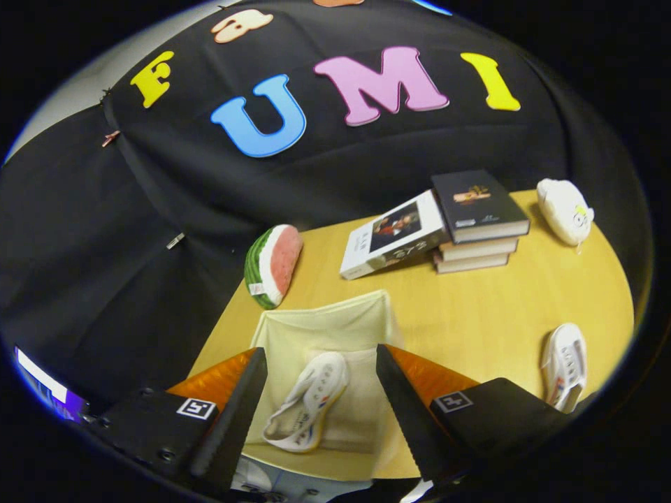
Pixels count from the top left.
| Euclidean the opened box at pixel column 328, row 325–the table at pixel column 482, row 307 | 11.5 inches |
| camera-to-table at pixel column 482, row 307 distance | 14.1 inches |
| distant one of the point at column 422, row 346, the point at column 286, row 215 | the point at column 286, row 215 |
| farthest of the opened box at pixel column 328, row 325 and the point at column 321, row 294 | the point at column 321, row 294 |
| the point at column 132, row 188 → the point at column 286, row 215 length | 25.9 inches |
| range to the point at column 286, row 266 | 23.6 inches |
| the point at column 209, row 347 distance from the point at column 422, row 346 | 24.4 inches |
